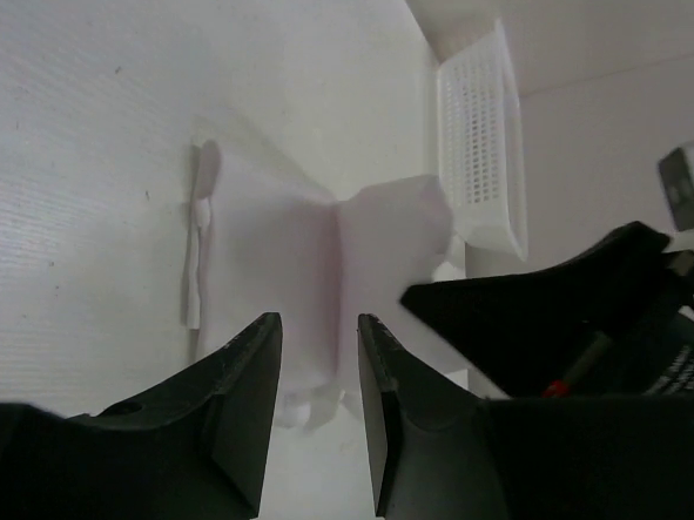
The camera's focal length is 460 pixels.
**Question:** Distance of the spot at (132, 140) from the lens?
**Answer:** The depth is 23.7 centimetres.

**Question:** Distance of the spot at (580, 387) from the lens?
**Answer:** The depth is 20.1 centimetres.

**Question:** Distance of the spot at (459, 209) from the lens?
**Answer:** The depth is 69.3 centimetres.

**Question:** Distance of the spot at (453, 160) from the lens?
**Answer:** The depth is 71.5 centimetres.

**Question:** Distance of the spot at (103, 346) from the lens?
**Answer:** The depth is 21.3 centimetres.

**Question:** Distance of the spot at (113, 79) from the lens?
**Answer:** The depth is 22.9 centimetres.

